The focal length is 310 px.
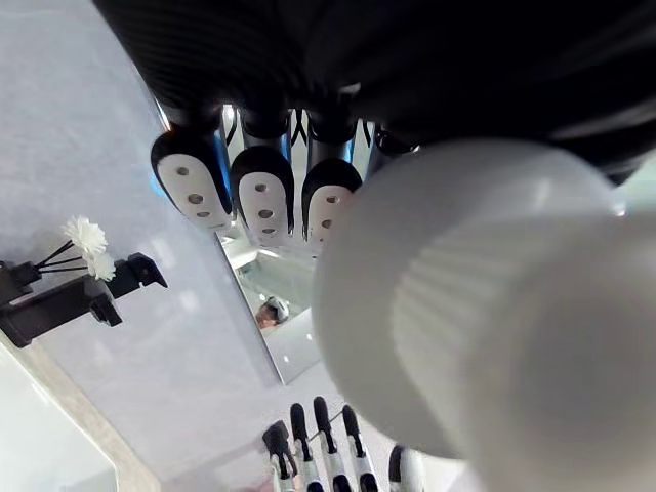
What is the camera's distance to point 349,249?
71 millimetres

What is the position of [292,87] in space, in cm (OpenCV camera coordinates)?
(-1.0, -3.7, 6.9)

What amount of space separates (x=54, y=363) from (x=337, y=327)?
0.709m

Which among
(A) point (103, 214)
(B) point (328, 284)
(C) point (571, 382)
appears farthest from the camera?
(A) point (103, 214)

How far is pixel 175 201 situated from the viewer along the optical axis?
10.3 cm

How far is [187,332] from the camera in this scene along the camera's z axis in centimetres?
65.1

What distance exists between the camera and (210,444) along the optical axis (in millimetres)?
722

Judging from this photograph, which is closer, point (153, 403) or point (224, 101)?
point (224, 101)

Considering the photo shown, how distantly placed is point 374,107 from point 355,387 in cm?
6.4

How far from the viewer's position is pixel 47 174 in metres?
0.506

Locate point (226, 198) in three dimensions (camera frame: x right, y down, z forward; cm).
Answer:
(-3.8, -1.9, 10.8)

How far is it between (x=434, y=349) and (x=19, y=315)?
59.5cm

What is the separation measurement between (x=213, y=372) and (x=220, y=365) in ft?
0.072

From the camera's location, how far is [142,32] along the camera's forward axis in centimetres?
5.5

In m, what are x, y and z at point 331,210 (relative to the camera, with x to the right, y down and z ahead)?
(-0.001, -0.014, 0.098)

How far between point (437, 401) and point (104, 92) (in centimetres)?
69.9

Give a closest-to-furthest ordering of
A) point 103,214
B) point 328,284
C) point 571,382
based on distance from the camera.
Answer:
point 571,382 < point 328,284 < point 103,214

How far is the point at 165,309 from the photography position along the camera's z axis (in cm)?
62.0

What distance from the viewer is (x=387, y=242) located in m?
0.067

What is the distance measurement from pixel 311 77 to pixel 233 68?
1.6 cm

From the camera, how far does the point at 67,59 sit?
0.497 metres

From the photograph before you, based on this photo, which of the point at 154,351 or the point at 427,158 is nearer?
the point at 427,158

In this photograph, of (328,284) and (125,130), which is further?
(125,130)
